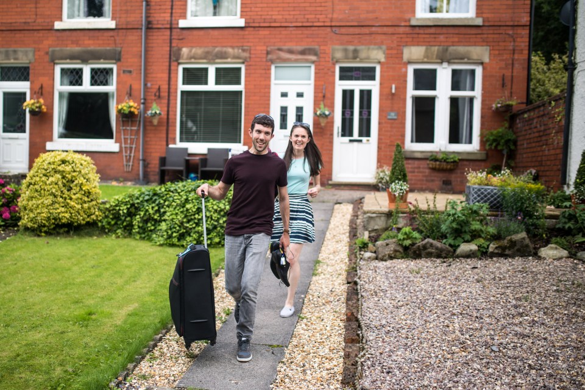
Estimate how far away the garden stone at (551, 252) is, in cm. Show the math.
Opposite edges: (537, 252), (568, 252)
Real size ≈ 34.7 cm
Size in pixels = 568 - 537 = 31 px
Focal length ≈ 510 px
Depth = focal length · real size / size in pixels = 510 · 34.7 / 31 = 570.9 cm
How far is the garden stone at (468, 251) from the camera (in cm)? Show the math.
Opposite edges: (455, 253), (479, 253)
Real size ≈ 28.2 cm
Size in pixels = 479 - 455 = 24 px
Depth = focal length · real size / size in pixels = 510 · 28.2 / 24 = 599.2 cm
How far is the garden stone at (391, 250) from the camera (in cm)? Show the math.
Opposite edges: (375, 251), (403, 251)
Real size ≈ 34.0 cm
Size in pixels = 403 - 375 = 28 px
Depth = focal length · real size / size in pixels = 510 · 34.0 / 28 = 619.3 cm
